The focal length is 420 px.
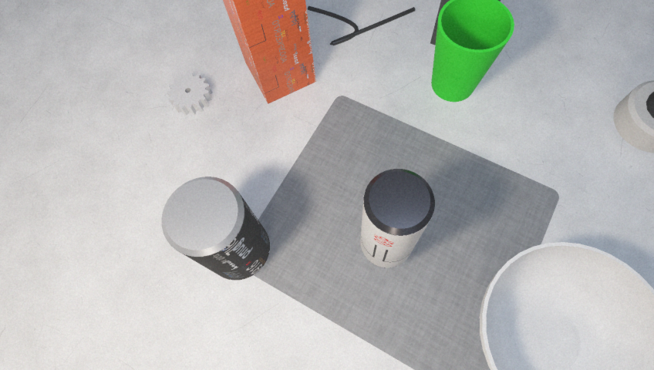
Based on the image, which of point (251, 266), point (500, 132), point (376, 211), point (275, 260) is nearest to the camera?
point (376, 211)

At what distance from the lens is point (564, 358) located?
0.386 meters

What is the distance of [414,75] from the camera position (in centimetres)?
51.3

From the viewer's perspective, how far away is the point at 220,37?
0.550m

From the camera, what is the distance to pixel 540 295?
1.330 feet

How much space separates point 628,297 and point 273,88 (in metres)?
0.402

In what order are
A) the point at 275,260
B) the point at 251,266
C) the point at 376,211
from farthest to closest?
1. the point at 275,260
2. the point at 251,266
3. the point at 376,211

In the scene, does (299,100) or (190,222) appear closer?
(190,222)

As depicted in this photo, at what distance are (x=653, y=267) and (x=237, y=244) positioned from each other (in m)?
0.400

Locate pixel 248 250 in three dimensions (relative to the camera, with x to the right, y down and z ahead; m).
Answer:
(-0.068, 0.056, 0.368)

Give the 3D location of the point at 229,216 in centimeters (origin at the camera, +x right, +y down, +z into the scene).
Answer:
(-7.6, 2.4, 32.9)

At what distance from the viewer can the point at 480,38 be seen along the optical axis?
0.461 metres

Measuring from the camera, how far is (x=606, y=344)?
38.1 centimetres

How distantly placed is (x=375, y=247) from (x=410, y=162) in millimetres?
141

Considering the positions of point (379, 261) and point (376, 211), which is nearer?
point (376, 211)

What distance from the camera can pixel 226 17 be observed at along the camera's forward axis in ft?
1.845

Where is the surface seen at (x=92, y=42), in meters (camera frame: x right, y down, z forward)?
(-0.309, -0.187, 0.559)

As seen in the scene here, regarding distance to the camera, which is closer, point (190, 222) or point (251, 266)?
point (190, 222)

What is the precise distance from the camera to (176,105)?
500mm

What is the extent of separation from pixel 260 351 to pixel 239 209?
159 millimetres

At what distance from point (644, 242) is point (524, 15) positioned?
301mm

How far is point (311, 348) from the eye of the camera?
1.330ft

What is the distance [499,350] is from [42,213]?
495 millimetres
